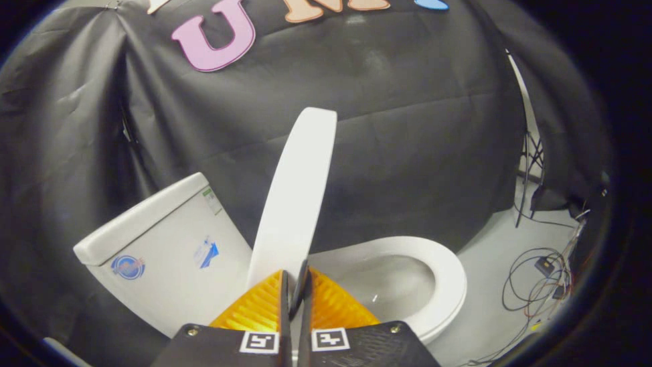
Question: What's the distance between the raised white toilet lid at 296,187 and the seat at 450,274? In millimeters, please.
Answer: 354 millimetres

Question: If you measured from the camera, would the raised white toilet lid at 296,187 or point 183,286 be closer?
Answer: The raised white toilet lid at 296,187

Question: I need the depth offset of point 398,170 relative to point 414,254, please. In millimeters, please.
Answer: 239 millimetres

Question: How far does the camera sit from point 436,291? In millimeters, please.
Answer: 304 millimetres

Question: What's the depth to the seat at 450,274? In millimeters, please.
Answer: 316 millimetres

